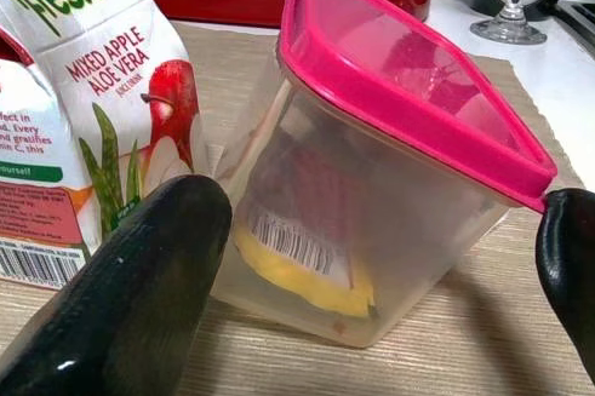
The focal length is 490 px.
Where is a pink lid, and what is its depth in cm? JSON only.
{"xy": [411, 108], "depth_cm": 8.3}
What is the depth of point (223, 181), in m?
0.110
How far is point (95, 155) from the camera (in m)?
0.112
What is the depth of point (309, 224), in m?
0.104
